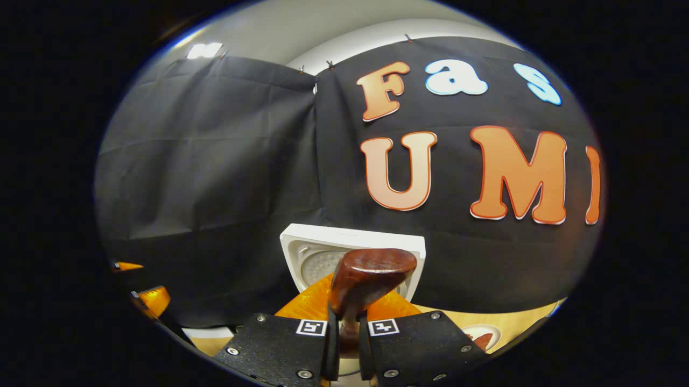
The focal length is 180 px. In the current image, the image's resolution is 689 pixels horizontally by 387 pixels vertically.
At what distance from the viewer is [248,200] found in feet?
2.325

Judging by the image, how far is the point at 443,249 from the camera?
1.706 feet

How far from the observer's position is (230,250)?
0.633 meters

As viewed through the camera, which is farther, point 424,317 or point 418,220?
point 418,220

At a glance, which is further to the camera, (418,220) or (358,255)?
(418,220)

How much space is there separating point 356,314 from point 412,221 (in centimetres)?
58.5

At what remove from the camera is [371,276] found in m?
0.062

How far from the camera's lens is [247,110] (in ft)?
2.174

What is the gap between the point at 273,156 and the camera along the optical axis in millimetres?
791

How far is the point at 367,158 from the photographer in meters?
0.717

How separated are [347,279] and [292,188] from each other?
0.855 meters

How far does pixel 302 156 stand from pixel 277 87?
51.5 cm

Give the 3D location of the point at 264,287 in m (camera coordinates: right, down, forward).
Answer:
(-0.436, 0.551, 0.731)

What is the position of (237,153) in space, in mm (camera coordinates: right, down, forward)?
(-503, -229, 660)

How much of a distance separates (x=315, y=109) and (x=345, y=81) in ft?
0.943

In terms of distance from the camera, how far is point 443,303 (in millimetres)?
492

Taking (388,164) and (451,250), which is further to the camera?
(388,164)

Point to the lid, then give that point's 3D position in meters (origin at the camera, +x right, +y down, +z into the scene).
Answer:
(315, 252), at (-0.053, 0.109, 0.281)
